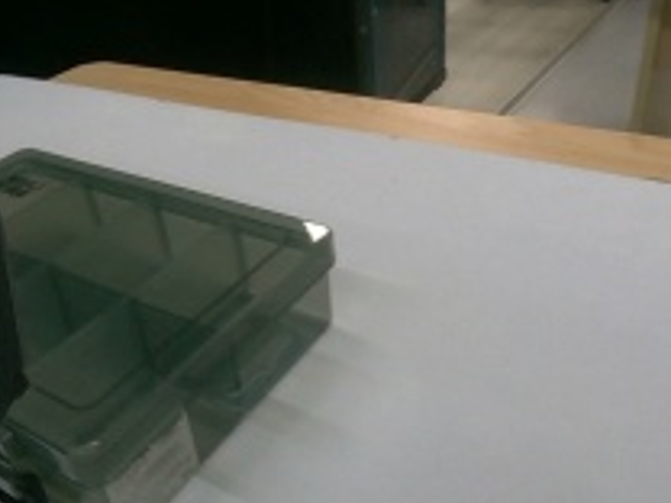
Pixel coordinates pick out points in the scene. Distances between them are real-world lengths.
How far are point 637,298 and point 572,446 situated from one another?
0.092 meters

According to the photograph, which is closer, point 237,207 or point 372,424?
point 372,424

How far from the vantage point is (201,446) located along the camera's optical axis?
239mm

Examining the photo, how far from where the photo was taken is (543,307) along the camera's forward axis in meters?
0.302

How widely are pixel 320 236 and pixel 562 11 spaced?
10.195ft

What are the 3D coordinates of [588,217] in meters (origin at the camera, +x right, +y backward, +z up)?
(0.128, -0.358, 0.017)

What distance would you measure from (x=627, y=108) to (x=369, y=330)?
206.0 cm

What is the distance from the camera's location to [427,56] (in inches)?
83.24

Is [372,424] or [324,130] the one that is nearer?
[372,424]

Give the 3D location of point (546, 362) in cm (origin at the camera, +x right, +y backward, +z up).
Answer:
(8.2, -27.3, -4.3)

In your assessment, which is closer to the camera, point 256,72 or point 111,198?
point 111,198

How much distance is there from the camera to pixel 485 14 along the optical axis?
3.087 meters

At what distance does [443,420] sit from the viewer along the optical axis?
9.98 inches

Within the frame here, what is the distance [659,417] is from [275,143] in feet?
0.968

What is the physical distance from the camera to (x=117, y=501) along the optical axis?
0.208 m

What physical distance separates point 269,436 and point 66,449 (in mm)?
79

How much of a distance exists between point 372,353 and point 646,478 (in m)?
0.109

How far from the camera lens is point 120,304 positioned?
256 mm

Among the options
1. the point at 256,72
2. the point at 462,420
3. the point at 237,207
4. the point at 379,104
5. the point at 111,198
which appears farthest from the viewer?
the point at 256,72

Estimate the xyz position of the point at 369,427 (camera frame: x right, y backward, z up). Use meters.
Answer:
(0.012, -0.253, -0.063)

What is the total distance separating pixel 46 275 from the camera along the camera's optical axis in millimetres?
279

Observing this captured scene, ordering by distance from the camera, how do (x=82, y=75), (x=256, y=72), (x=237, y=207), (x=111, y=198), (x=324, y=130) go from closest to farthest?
(x=237, y=207)
(x=111, y=198)
(x=324, y=130)
(x=82, y=75)
(x=256, y=72)

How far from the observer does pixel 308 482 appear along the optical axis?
0.235 m
